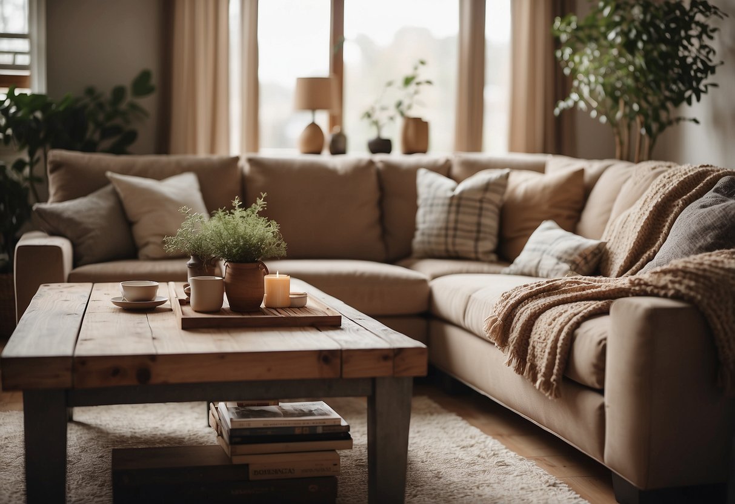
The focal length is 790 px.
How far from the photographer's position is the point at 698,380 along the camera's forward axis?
187cm

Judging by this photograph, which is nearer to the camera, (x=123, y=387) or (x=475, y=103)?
(x=123, y=387)

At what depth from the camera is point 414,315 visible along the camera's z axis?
3.26 metres

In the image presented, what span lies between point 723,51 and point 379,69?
1.93m

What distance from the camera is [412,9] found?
4.86m

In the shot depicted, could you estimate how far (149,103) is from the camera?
177 inches

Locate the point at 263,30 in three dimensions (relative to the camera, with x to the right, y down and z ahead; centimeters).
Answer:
(-61, -130, 461)

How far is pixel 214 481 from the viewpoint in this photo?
5.87 feet

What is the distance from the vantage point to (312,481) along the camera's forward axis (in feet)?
6.01

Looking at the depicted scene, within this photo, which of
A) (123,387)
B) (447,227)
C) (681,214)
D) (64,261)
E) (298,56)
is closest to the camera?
(123,387)

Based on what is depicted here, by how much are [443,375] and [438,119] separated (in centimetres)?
223

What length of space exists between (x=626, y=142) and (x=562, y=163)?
706 mm

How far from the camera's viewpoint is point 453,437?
2.53 m

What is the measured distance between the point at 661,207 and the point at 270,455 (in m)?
1.56

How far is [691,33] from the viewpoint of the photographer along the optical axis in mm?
4188

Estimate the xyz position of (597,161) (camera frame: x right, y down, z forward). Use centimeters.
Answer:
(106, -42, 365)

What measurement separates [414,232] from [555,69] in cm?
178

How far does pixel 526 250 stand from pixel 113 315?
1.72m

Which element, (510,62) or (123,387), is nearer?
(123,387)

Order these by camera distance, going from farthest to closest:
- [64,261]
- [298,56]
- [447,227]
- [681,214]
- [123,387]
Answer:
[298,56] > [447,227] > [64,261] > [681,214] > [123,387]

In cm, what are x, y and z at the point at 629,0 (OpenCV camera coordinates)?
(154, -148, 463)

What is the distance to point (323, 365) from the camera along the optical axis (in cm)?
169

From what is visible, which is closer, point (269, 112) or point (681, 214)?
point (681, 214)
